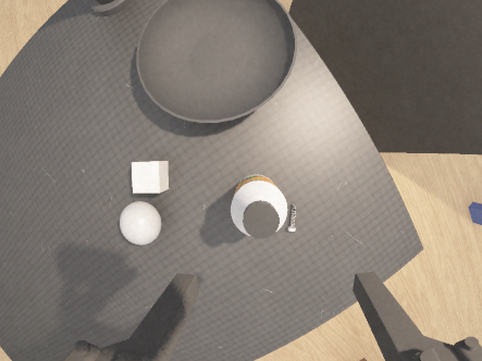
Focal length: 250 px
left/right + up/down from the gripper axis to the bowl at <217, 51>
Answer in a sentence.
To point right at the bowl, I need to shift 0.078 meters left and 0.172 meters up.
Which way is the ball from the gripper, left or right? Answer in a sentence.
Compared with the jaws, the ball is off to the left.
How far should you strafe to line up with the bolt? Answer in a sentence.
For the fingers to line up with the bolt, the hand should shift 0.024 meters right.
Could you tell me how far to the left or right point <380, 275> is from the fingers? Answer in a sentence.
Lining my fingers up with point <380, 275> takes a sideways move of 0.171 meters right.
